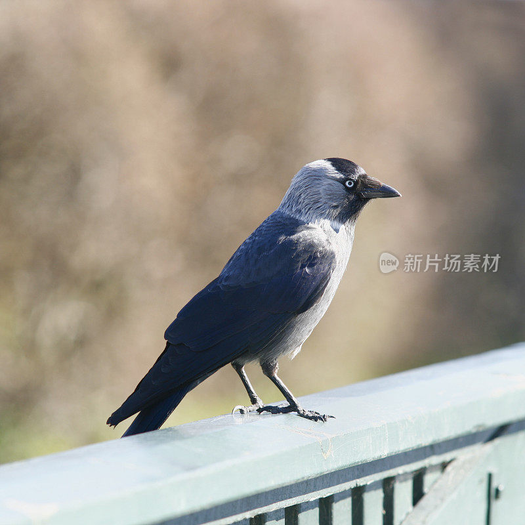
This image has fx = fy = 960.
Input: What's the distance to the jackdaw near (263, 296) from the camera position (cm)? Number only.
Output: 78.5
